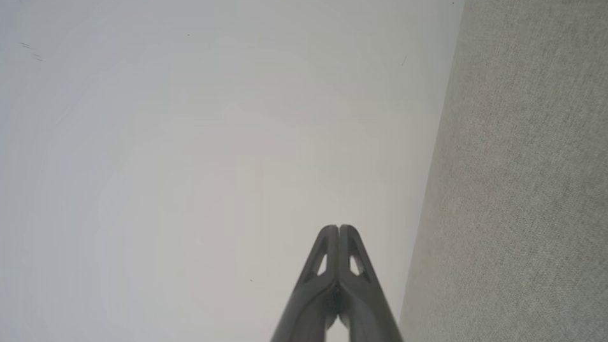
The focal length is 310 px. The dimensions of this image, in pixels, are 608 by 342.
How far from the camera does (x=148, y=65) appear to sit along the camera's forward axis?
48.4cm

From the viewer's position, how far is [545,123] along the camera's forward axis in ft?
0.541

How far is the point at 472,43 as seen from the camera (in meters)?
0.266

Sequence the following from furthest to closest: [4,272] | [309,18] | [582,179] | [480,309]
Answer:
[4,272]
[309,18]
[480,309]
[582,179]

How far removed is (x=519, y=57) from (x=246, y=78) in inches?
15.40

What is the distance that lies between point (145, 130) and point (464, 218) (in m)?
0.473

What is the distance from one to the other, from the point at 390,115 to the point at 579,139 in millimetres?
385

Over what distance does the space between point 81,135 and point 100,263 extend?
24.9cm

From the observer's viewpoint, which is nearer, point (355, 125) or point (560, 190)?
point (560, 190)

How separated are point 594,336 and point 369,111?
426 mm

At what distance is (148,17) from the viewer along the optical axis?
0.463 m

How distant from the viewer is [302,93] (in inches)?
20.14

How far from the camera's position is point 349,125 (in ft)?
1.723

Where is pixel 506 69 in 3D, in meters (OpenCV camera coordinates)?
(0.141, -0.071, 0.208)

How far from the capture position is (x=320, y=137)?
536 millimetres

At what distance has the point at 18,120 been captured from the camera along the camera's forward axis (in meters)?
0.502

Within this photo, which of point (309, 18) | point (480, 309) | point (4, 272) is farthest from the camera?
point (4, 272)

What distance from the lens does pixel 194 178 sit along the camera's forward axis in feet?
1.818

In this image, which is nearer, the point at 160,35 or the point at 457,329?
the point at 457,329

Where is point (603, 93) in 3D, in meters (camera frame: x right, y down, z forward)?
(0.134, -0.035, 0.128)

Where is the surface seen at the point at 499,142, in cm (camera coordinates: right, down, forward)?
(13.8, -2.0, 21.1)

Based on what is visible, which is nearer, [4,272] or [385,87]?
[385,87]

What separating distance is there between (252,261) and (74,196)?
318 millimetres
